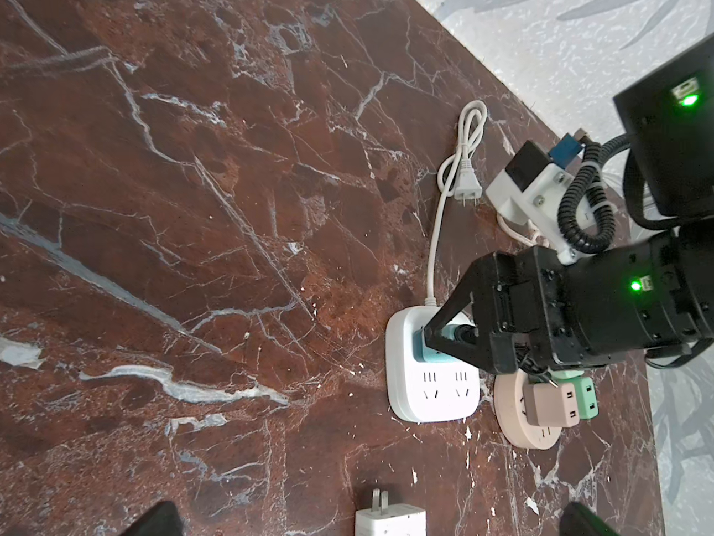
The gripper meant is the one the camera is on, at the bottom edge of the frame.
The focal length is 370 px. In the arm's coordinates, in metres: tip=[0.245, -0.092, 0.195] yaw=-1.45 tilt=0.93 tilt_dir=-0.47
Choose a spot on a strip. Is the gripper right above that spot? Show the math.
Strip: pixel (426, 391)
Where the gripper would land: (196, 464)
Gap right in the picture ≈ 0.175 m
Gap up in the picture ≈ 0.047 m
Picture right, in the arm's axes = (cos(yaw), sin(yaw)) = (cos(-1.45), sin(-1.45)) = (0.121, -0.993)
Picture up, in the arm's axes = (-sin(yaw), cos(yaw)) = (0.993, 0.121)
Move = gap right * picture right + gap up * picture up = 0.175 * (0.121, -0.993) + 0.047 * (0.993, 0.121) = (0.068, -0.168) m
New position = tip + move = (0.245, -0.092) + (0.068, -0.168) = (0.313, -0.260) m
Distance to move = sqrt(0.068^2 + (-0.168)^2) = 0.181 m
Lined up (within 0.02 m)? 0.181 >= 0.02, so no
